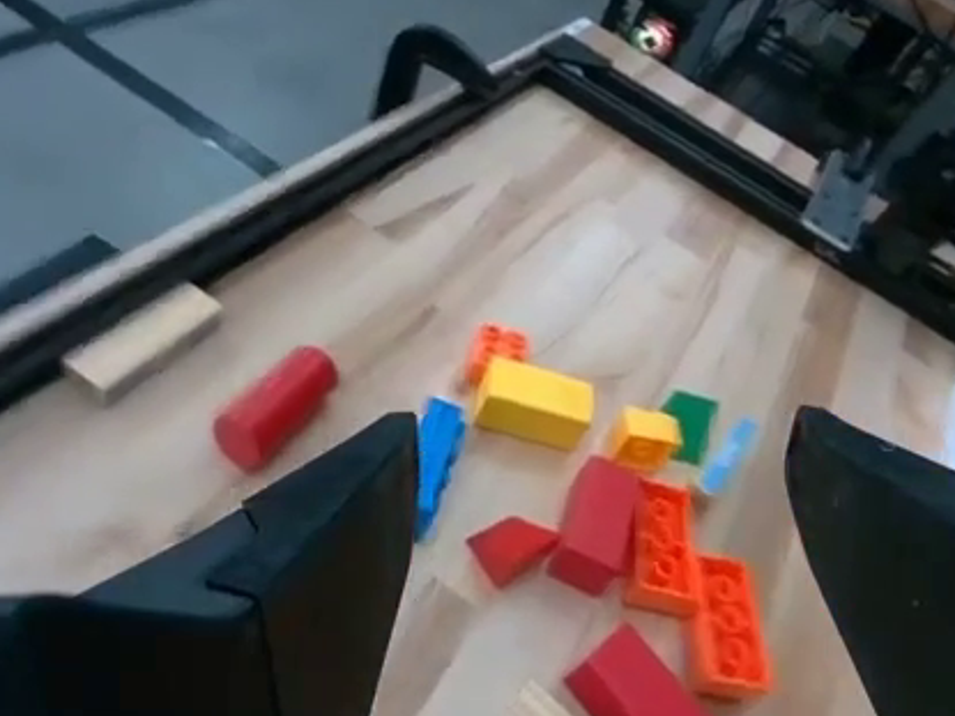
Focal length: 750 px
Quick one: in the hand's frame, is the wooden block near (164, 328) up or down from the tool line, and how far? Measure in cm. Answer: Down 7.6 cm
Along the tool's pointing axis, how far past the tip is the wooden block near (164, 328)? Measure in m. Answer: 0.254 m
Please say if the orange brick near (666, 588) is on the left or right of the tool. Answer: Right
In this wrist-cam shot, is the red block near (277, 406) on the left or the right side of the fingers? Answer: Left
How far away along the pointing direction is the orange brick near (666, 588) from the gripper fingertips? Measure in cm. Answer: 21.2 cm
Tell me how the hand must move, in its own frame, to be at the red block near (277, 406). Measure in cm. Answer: Left 13.2 cm, down 10.4 cm, forward 22.2 cm
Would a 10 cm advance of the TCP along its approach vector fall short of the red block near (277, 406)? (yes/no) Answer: Yes
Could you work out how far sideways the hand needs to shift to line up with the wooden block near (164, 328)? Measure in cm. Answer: Left 19.7 cm
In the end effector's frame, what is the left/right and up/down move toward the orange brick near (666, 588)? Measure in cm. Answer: Right 5.7 cm, down 20.1 cm
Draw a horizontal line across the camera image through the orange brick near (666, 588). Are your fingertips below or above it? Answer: Above
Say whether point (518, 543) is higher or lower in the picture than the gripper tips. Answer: Lower
